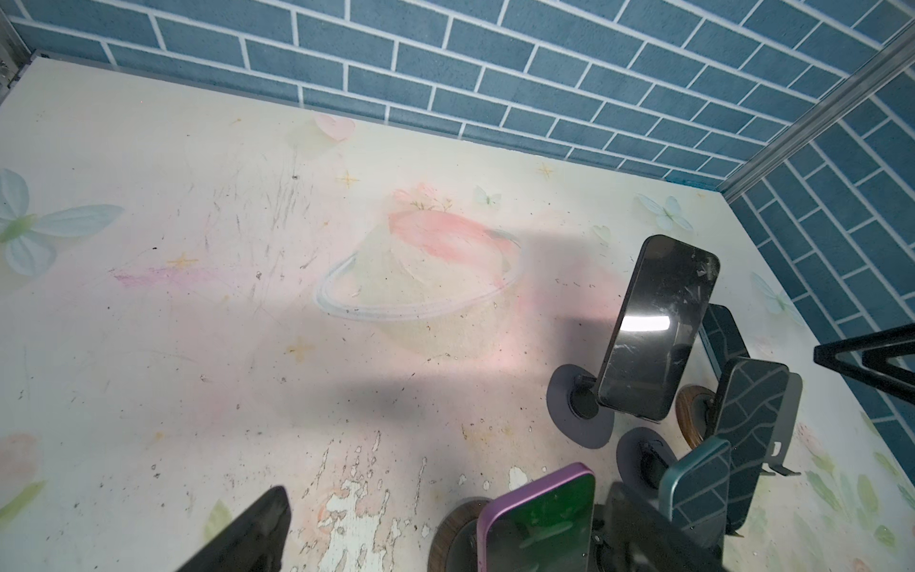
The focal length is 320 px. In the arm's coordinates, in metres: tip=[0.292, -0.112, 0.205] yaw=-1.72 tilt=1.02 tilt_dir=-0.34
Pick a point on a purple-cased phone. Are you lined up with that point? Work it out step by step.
Purple-cased phone: at (522, 495)
Going straight down, the gripper lands at: (367, 510)
Offset right in the image ~ 0.059 m
Offset up in the image ~ 0.004 m
Image right, in the arm's axes = (cos(yaw), sin(yaw)) = (cos(-1.72), sin(-1.72)) = (-0.149, -0.989)
Image up, in the arm's axes = (-sin(yaw), cos(yaw)) = (0.989, -0.149)
Move = offset right * image right + offset up * image up = 0.059 * (-0.149, -0.989) + 0.004 * (0.989, -0.149) = (-0.005, -0.059) m
Target = tip + move = (0.292, -0.112) + (-0.005, -0.059) = (0.287, -0.171) m
Length of the move = sqrt((-0.005)**2 + (-0.059)**2) = 0.059 m
Lined up (within 0.02 m)? 0.059 >= 0.02, so no
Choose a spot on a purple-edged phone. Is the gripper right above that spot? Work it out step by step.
Purple-edged phone: at (535, 523)
Going straight down, the gripper lands at: (367, 510)
Offset right in the image ~ 0.070 m
Offset up in the image ~ -0.008 m
Image right, in the arm's axes = (cos(yaw), sin(yaw)) = (cos(-1.72), sin(-1.72)) = (-0.149, -0.989)
Image up, in the arm's axes = (-sin(yaw), cos(yaw)) = (0.989, -0.149)
Move = offset right * image right + offset up * image up = 0.070 * (-0.149, -0.989) + (-0.008) * (0.989, -0.149) = (-0.018, -0.068) m
Target = tip + move = (0.292, -0.112) + (-0.018, -0.068) = (0.274, -0.180) m
Length of the move = sqrt((-0.018)**2 + (-0.068)**2) = 0.070 m
Lined up (within 0.02 m)? 0.070 >= 0.02, so no
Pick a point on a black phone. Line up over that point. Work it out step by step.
Black phone: at (675, 275)
Going straight down, the gripper lands at: (367, 510)
Offset right in the image ~ 0.228 m
Offset up in the image ~ 0.162 m
Image right, in the arm's axes = (cos(yaw), sin(yaw)) = (cos(-1.72), sin(-1.72)) = (-0.149, -0.989)
Image up, in the arm's axes = (-sin(yaw), cos(yaw)) = (0.989, -0.149)
Move = offset right * image right + offset up * image up = 0.228 * (-0.149, -0.989) + 0.162 * (0.989, -0.149) = (0.126, -0.250) m
Target = tip + move = (0.292, -0.112) + (0.126, -0.250) = (0.418, -0.362) m
Length of the move = sqrt(0.126**2 + (-0.250)**2) = 0.280 m
Lined up to begin with (within 0.02 m)? 0.280 >= 0.02, so no
